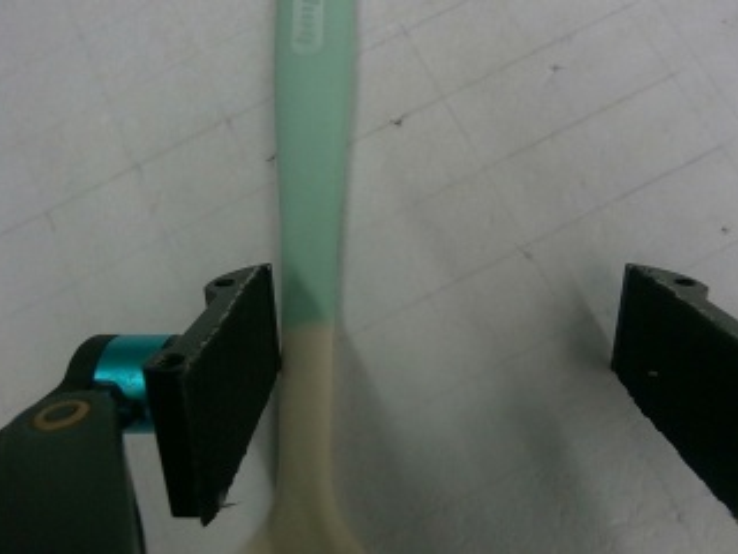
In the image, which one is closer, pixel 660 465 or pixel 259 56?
pixel 660 465

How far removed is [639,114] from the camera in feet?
0.35

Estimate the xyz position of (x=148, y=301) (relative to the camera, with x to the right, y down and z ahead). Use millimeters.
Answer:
(-48, 5, 112)

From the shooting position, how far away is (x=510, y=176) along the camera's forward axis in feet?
0.35

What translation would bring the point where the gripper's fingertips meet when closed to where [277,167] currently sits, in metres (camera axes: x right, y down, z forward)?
(-0.035, -0.031, 0.002)

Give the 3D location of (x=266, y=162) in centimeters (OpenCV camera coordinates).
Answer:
(-2.3, -2.6, 11.5)

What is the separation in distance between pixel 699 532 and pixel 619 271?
5.1 centimetres

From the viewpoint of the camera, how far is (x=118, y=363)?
0.07 metres

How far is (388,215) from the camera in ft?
0.36

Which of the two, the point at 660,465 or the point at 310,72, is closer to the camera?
the point at 660,465

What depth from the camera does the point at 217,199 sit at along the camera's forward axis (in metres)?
0.11

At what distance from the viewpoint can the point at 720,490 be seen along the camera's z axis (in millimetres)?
61

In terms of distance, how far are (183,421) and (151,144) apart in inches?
3.13

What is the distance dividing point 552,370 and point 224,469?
0.209 feet

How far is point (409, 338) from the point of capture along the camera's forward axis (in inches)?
4.08

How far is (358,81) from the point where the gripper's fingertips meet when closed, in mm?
54

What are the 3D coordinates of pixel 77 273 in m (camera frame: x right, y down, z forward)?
(-0.066, -0.001, 0.116)

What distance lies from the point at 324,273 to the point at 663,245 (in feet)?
0.23

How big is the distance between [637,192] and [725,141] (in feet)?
0.07

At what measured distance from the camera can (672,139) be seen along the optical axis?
104 mm

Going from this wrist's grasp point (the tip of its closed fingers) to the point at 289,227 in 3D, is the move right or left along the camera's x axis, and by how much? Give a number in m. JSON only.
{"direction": "left", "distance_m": 0.032}

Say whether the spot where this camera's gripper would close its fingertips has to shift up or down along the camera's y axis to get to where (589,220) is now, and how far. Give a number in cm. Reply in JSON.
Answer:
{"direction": "up", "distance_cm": 1.8}

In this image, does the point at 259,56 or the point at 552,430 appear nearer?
the point at 552,430

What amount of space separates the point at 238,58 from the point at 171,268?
5.2 centimetres

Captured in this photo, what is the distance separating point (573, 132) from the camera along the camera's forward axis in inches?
4.21
